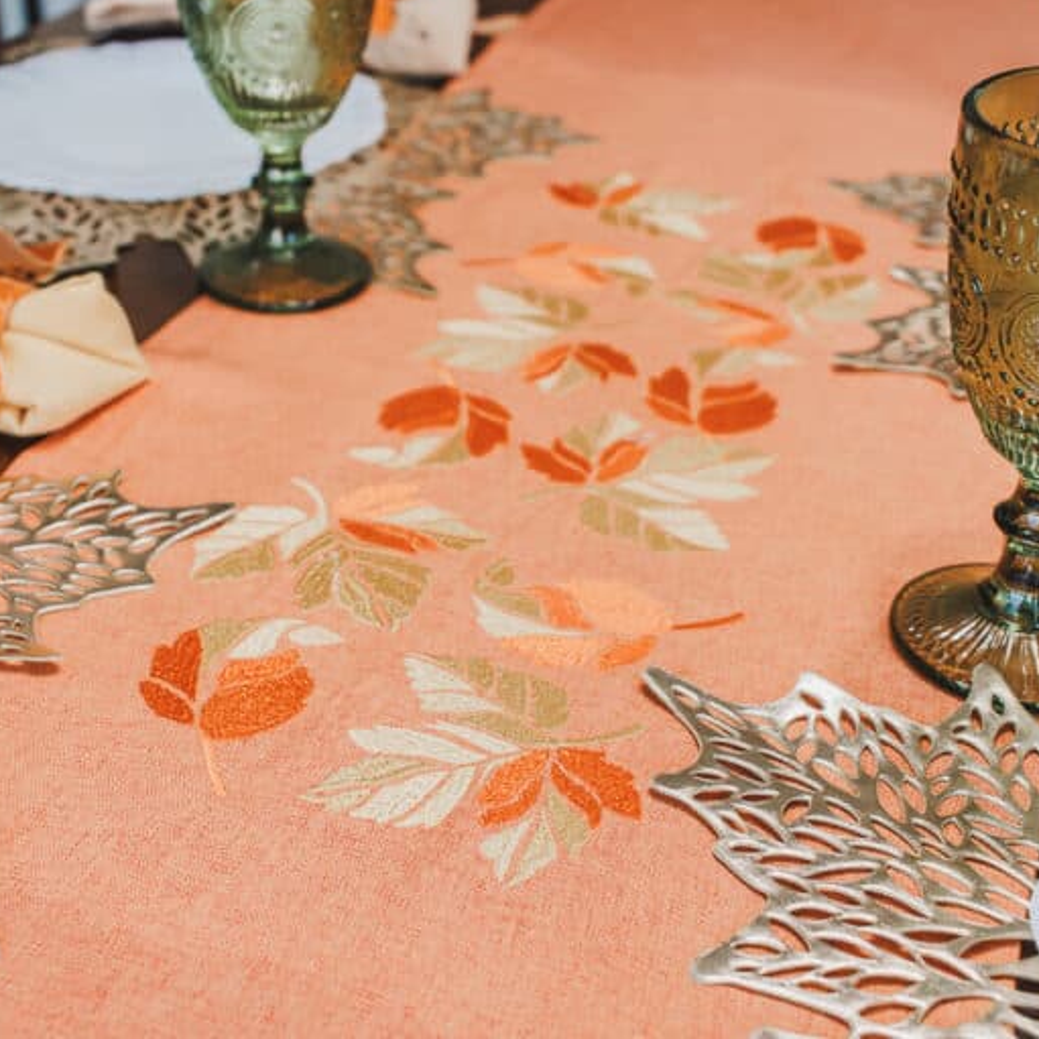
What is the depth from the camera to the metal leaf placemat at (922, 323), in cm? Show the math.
Edges: (898, 174), (898, 373)
True size parallel to the image plane ≈ 11.6 cm
Apparent size = 373 - 174 = 199 px
Focal length ≈ 1400 px
Depth = focal length · true size / apparent size = 1400 · 11.6 / 199 = 81.6 cm
